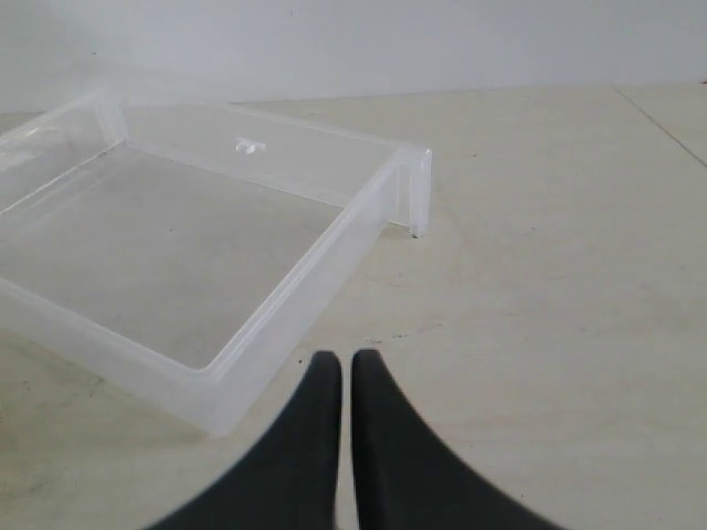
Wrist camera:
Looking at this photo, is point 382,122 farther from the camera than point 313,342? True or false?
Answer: True.
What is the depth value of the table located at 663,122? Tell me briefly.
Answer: Its depth is about 591 mm.
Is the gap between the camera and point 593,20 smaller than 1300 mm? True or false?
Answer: True.
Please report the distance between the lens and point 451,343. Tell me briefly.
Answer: That's 347 mm.
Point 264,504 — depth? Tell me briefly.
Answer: 65 mm, roughly.
